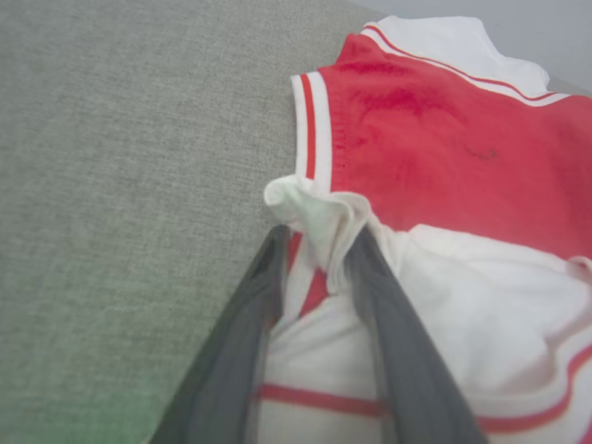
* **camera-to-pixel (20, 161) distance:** 107 mm
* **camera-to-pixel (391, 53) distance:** 158 mm
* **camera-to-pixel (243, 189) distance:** 116 mm
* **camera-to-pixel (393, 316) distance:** 70 mm
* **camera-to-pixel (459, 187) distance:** 129 mm
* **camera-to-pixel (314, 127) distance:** 128 mm
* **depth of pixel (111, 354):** 86 mm
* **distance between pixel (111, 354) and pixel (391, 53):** 179 mm
